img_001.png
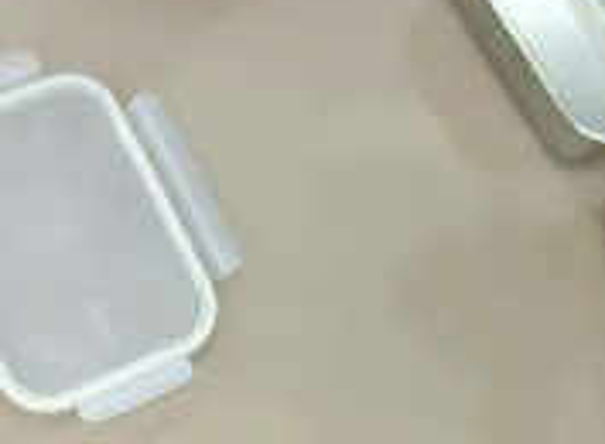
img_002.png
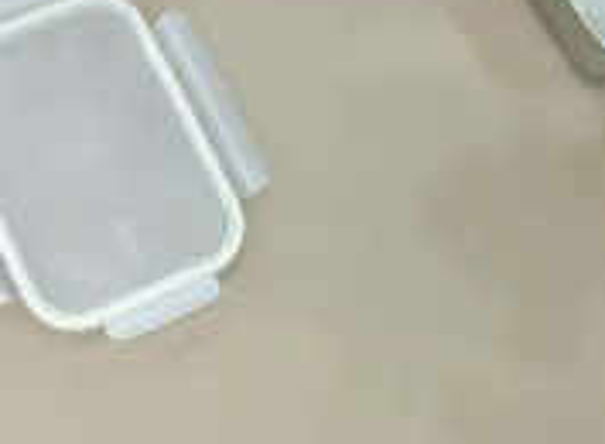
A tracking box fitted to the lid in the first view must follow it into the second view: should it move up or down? Up
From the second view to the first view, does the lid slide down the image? Yes
